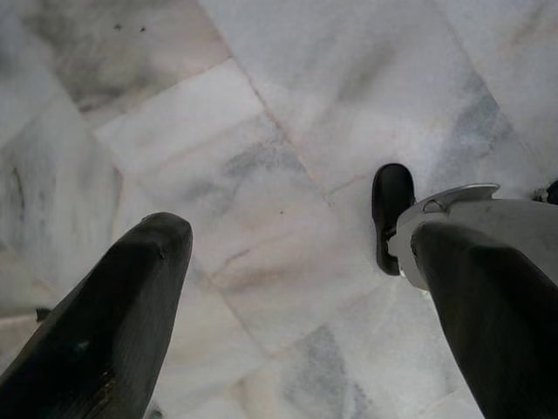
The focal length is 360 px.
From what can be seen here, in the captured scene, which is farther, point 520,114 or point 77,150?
point 77,150

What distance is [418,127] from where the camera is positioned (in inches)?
23.75

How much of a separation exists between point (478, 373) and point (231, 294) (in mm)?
639

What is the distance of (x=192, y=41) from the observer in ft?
2.06

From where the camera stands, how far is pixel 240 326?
0.69m

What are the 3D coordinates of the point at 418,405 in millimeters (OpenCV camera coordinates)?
(256, 378, 675)

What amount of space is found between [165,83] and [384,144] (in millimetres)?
409

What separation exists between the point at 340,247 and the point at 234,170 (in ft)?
0.79

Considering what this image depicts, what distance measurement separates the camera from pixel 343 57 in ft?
1.97

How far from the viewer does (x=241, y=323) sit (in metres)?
0.69

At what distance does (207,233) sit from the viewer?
0.67 metres

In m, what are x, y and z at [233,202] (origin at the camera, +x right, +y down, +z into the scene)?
(-0.094, -0.010, 0.658)

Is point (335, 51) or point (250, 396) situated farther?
point (250, 396)

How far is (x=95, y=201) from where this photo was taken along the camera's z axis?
2.282 ft

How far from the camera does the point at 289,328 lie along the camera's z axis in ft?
2.22

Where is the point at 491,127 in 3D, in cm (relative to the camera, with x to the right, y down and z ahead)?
(34.7, -13.4, 59.1)

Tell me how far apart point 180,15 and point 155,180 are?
0.981ft

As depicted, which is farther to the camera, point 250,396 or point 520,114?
point 250,396

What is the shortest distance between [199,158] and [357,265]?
1.153 feet

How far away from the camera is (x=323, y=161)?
2.059 feet

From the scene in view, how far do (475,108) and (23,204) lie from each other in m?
0.88
